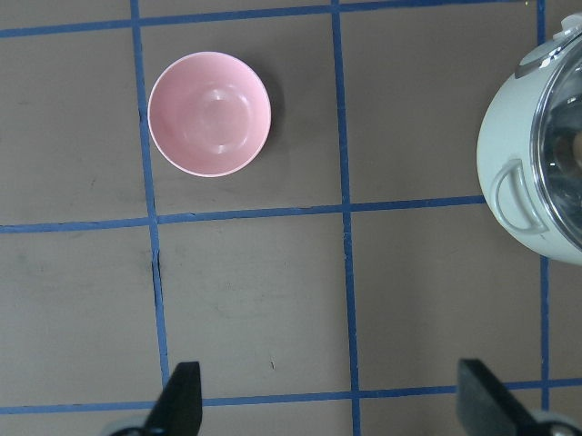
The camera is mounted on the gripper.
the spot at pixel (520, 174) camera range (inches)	15.5
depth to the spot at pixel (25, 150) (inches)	20.4
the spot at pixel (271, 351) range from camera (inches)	21.0
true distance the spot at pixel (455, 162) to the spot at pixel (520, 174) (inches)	4.8
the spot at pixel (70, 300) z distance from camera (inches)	21.0
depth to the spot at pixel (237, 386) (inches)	21.2
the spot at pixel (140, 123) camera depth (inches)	20.2
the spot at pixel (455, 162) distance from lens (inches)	20.1
